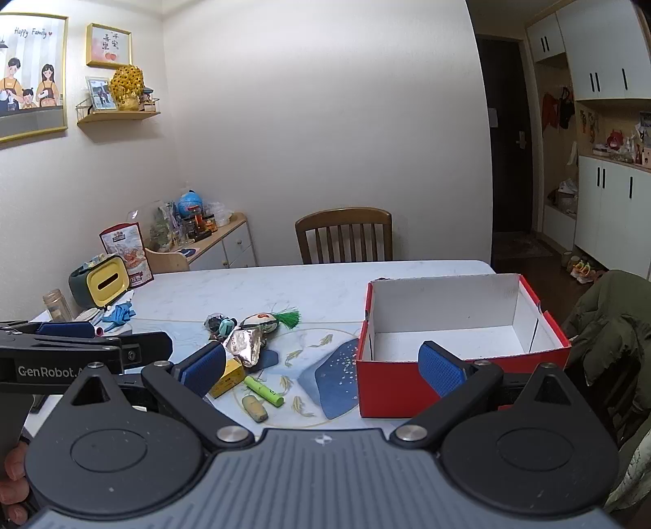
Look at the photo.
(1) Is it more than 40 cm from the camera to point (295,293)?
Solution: yes
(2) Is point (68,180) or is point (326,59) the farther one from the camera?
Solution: point (326,59)
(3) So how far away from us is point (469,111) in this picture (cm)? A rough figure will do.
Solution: 118 cm
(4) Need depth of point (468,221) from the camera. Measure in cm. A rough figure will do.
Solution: 140 cm
